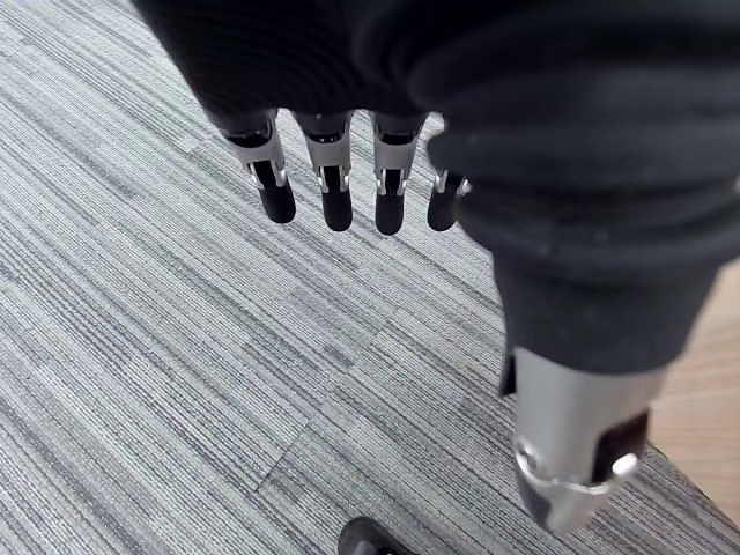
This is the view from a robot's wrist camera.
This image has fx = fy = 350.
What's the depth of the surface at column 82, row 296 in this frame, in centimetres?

Around 49.6 cm.

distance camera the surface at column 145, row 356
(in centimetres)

Somewhere near 47.0 cm.

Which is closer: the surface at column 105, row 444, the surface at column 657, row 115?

The nearer one is the surface at column 657, row 115.

